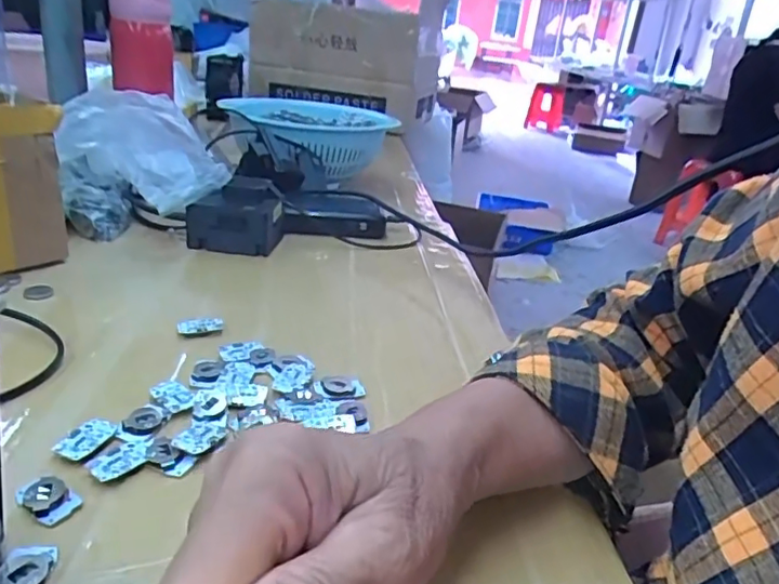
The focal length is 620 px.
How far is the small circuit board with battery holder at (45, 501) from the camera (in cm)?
27.4
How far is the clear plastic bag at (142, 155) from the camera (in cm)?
58.0
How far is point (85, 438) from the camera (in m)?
0.306
